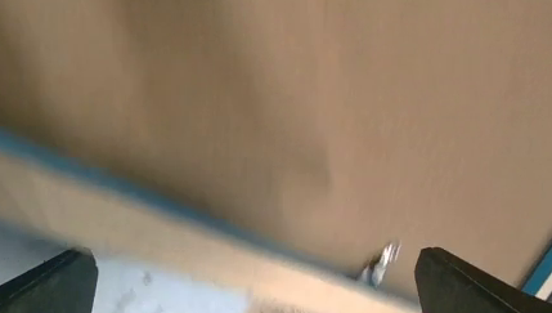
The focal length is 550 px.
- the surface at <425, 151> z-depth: 8.4 in.
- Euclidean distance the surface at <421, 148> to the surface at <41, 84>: 5.5 in.
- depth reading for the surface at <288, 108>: 6.6 in.
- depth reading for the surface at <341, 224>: 8.0 in.
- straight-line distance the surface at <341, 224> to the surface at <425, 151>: 1.7 in.
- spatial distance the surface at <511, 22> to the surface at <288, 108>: 3.9 in.
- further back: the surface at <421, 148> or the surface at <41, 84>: The surface at <421, 148>.
